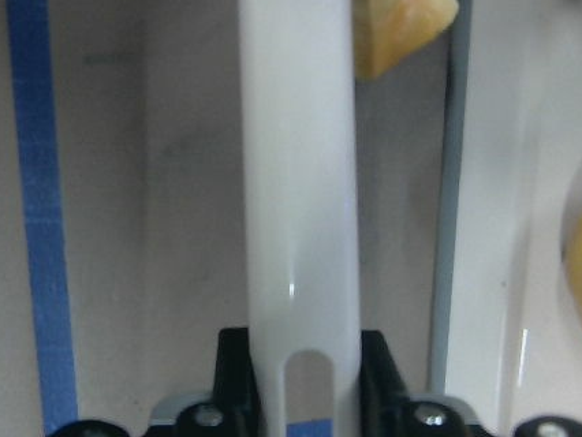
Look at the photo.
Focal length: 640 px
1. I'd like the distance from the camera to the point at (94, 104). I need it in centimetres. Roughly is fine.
About 17 centimetres
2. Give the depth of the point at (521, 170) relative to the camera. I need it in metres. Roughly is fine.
About 0.22 metres
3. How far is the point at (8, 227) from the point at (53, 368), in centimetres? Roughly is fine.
About 4 centimetres
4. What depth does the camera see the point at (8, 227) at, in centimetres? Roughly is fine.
About 17 centimetres
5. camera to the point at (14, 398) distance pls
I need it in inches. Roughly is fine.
About 7 inches
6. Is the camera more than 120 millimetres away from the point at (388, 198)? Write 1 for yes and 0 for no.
1
